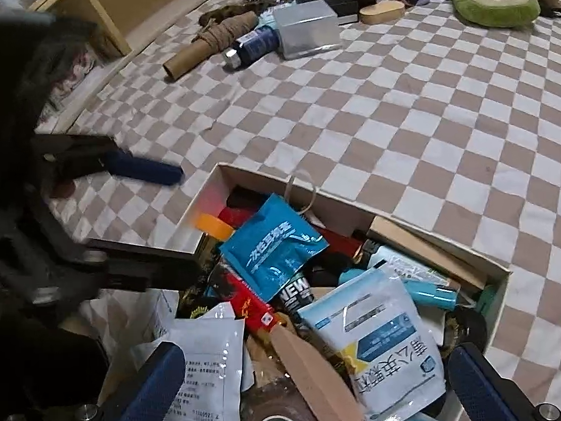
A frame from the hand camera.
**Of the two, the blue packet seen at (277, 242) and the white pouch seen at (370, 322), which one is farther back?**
the blue packet

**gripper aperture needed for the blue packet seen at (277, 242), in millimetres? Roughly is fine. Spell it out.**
sixty-five millimetres

